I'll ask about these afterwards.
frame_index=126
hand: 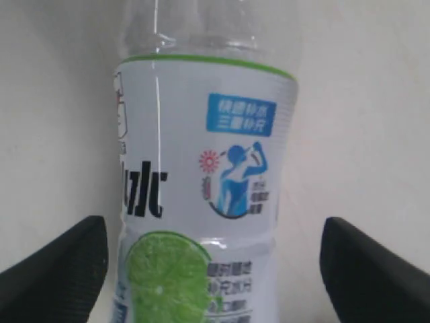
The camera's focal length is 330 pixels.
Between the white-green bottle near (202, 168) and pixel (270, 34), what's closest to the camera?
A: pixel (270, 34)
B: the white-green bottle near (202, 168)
B
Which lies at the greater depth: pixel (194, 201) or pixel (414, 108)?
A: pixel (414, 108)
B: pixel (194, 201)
A
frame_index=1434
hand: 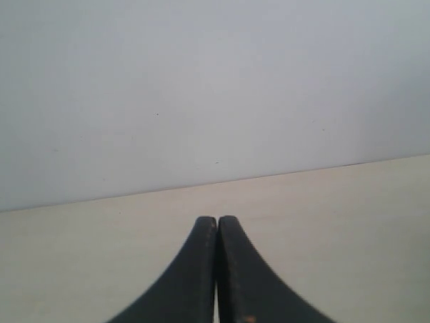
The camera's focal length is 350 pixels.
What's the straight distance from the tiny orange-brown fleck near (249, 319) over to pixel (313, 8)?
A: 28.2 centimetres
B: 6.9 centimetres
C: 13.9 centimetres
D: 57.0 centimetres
D
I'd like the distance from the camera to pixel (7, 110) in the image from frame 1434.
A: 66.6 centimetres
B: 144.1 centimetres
A
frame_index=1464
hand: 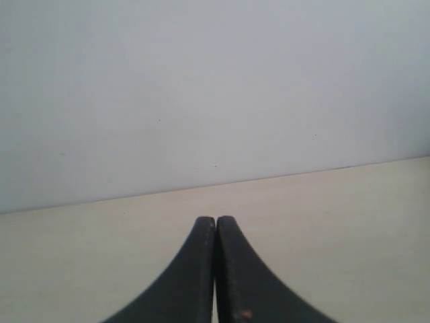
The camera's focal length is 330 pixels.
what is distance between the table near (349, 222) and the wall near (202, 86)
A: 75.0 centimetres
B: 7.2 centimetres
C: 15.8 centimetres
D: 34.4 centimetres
D
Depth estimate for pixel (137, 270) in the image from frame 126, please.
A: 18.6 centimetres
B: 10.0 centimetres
B
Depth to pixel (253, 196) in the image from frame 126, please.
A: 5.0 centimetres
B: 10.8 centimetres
B
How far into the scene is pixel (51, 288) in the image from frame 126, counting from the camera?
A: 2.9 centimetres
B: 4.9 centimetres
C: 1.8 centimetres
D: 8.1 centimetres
D
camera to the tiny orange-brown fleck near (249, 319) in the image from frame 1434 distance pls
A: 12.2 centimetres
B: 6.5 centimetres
B
